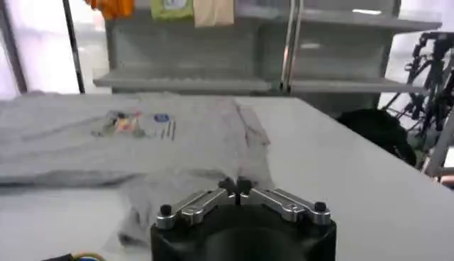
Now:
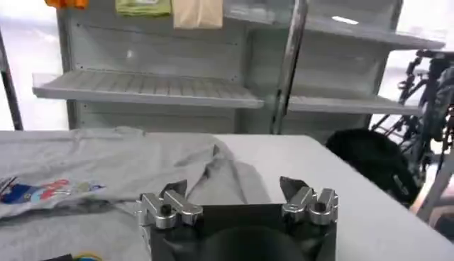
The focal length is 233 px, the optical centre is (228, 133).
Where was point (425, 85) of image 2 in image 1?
[430, 65]
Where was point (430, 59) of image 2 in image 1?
[433, 40]
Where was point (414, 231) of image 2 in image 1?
[343, 133]
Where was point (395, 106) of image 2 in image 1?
[400, 85]
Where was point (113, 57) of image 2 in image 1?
[148, 55]
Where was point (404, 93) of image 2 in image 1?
[411, 74]
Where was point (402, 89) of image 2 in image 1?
[409, 70]
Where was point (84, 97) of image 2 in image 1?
[130, 85]
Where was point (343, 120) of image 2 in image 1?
[351, 103]
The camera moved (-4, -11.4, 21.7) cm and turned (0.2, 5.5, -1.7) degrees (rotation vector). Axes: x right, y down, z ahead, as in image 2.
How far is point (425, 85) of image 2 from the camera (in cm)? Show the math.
Match in image 1: (430, 65)
Lens distortion: small
Corrected for the turn = (430, 65) rotated by (-0.2, -5.5, 1.7) degrees = (395, 76)
Disparity in x = 395 - 425 = -30 px
Pixels from centre = 395 - 228 = 167 px
Depth = (focal length · move right - pixels from centre · move ahead) / disparity = (233 · (-4) - 167 · 21.7) / (-30) = (-932 - 3623.9) / (-30) = -4555.9 / (-30) = 151.9 cm
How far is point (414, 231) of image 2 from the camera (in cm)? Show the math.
Match in image 1: (343, 133)
Lens distortion: small
Corrected for the turn = (343, 133) rotated by (-0.2, -5.5, 1.7) degrees = (316, 137)
Disparity in x = 316 - 414 = -98 px
Pixels from centre = 316 - 228 = 88 px
Depth = (focal length · move right - pixels from centre · move ahead) / disparity = (233 · (-4) - 88 · 21.7) / (-98) = (-932 - 1909.6) / (-98) = -2841.6 / (-98) = 29.0 cm
